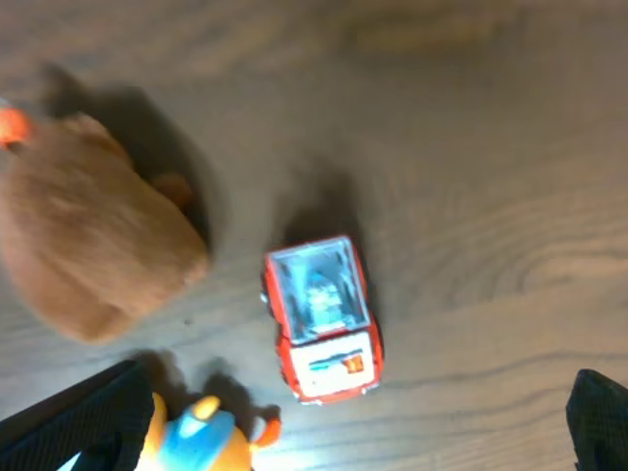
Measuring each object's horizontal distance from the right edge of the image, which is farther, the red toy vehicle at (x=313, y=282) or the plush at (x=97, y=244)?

The plush.

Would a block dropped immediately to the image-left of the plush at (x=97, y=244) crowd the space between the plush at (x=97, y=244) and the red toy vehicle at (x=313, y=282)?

No.

